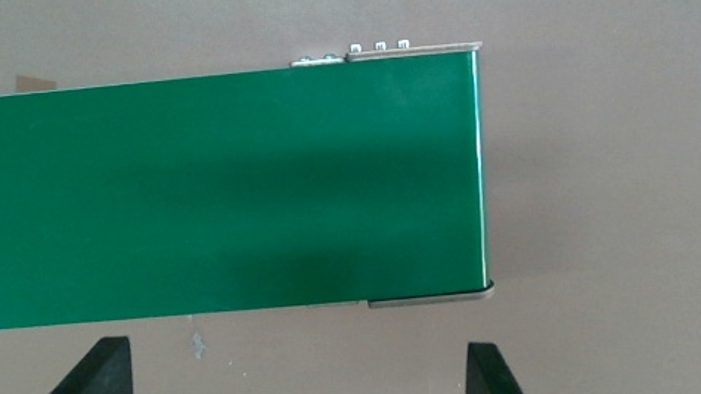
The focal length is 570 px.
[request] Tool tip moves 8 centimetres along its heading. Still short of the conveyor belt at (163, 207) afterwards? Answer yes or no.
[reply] yes
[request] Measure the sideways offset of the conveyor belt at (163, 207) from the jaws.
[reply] Best guess: 9.7 centimetres to the left.
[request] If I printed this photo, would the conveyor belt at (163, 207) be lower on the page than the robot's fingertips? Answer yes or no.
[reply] No.
